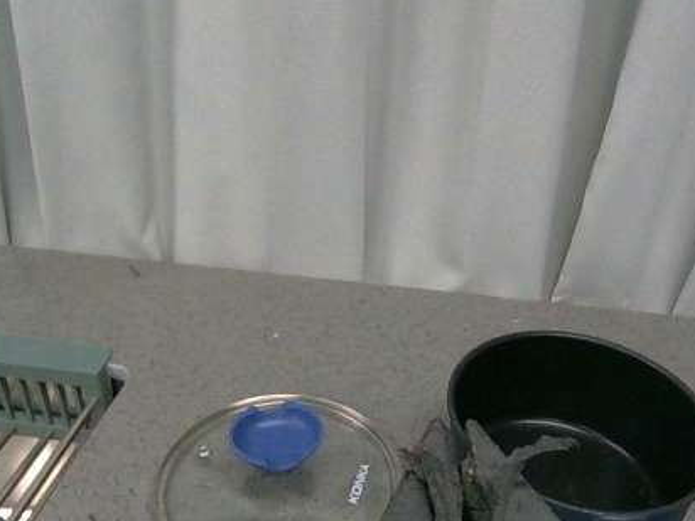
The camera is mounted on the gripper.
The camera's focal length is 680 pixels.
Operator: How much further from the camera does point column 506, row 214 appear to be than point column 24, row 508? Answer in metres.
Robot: 0.151 m
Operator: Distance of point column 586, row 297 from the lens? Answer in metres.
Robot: 0.687 m
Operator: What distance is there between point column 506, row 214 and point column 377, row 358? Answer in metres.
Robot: 0.190 m
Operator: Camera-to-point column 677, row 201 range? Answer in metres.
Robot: 0.636 m
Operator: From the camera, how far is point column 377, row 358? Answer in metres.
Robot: 0.602 m
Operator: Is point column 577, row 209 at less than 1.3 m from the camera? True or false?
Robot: True
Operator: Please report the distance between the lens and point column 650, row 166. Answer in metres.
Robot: 0.603 m
